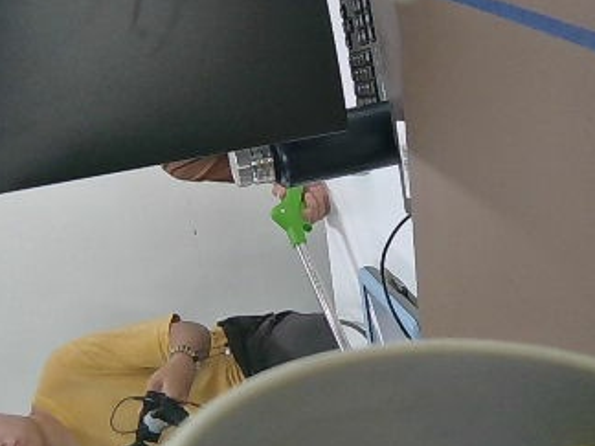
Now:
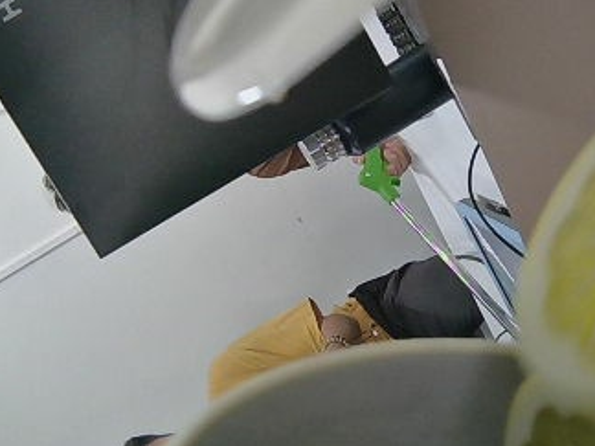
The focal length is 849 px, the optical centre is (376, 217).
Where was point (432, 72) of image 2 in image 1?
[386, 132]
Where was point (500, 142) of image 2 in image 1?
[435, 222]
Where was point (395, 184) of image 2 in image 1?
[306, 230]
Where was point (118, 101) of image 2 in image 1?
[61, 42]
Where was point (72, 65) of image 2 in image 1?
out of view
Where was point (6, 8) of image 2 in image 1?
out of view
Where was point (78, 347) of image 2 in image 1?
out of view
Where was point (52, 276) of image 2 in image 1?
out of view
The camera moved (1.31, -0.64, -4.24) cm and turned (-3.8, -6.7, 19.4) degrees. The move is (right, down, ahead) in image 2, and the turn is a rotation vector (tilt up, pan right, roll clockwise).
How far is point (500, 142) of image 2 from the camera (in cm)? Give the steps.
In image 1: (435, 222)
Lens distortion: small
Corrected for the turn = (435, 222) rotated by (3.8, 6.7, -19.4) degrees = (523, 129)
Disparity in x = 523 - 500 = 23 px
Pixels from centre = 523 - 376 = 147 px
Depth = (focal length · move right - pixels from centre · move ahead) / disparity = (849 · 1.31 - 147 · (-4.24)) / 23 = (1112.19 - (-623.28)) / 23 = 1735.47 / 23 = 75.5 cm
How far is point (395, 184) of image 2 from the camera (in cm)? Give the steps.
In image 1: (306, 230)
Lens distortion: small
Corrected for the turn = (306, 230) rotated by (3.8, 6.7, -19.4) degrees = (402, 181)
Disparity in x = 402 - 395 = 7 px, too small to triangulate
Depth ≈ 146.3 cm
